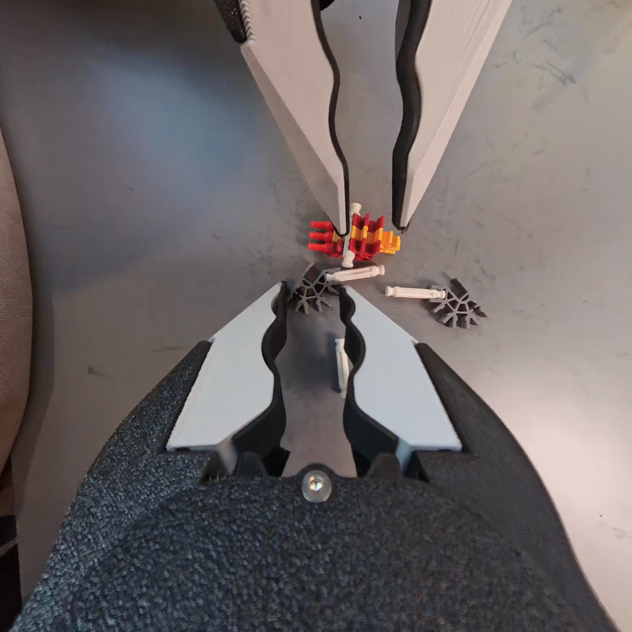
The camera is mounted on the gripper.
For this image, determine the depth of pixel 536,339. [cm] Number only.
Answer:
15.8
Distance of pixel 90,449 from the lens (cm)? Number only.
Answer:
15.3
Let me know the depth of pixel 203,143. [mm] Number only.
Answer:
154
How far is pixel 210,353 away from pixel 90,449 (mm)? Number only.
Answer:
131
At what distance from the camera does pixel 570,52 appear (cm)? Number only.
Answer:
15.8
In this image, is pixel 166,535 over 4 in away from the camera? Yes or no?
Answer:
No
